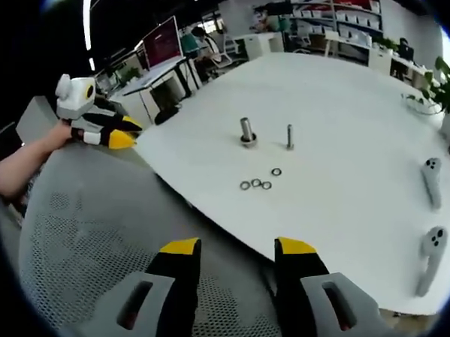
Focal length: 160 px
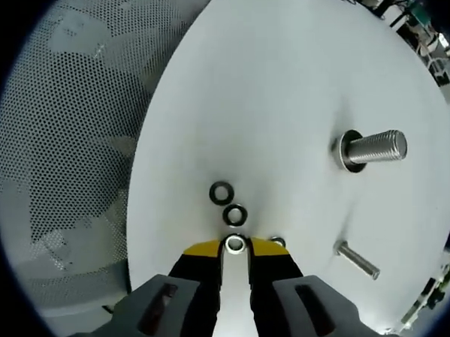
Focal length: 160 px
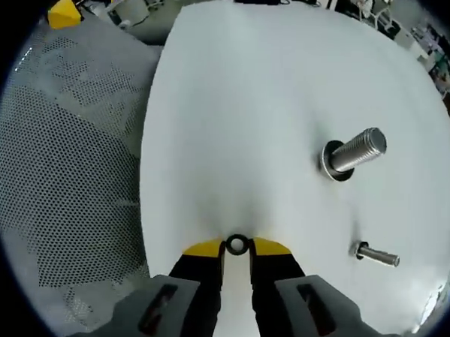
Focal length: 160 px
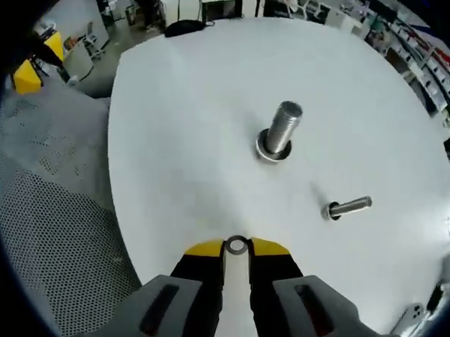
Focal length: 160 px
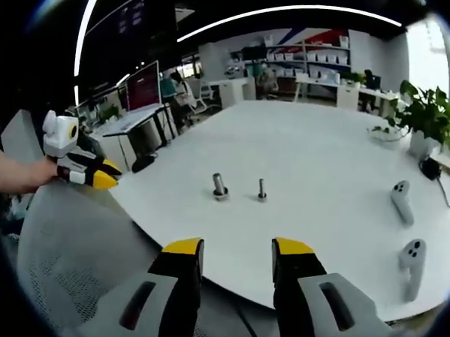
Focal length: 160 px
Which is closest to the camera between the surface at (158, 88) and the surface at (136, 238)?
the surface at (136, 238)
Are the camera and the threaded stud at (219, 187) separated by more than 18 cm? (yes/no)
yes
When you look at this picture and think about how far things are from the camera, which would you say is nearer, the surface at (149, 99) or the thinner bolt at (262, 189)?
the thinner bolt at (262, 189)
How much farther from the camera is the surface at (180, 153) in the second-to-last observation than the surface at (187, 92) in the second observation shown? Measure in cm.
4.0 cm
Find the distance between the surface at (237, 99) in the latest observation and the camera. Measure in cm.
353.5 cm
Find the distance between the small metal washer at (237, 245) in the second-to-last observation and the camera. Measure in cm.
12.7 cm
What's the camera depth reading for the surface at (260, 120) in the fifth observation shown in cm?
77.7 cm
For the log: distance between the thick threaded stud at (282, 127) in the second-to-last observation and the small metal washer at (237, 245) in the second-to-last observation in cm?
10.5 cm
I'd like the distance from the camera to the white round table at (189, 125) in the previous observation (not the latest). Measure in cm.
18.0 cm
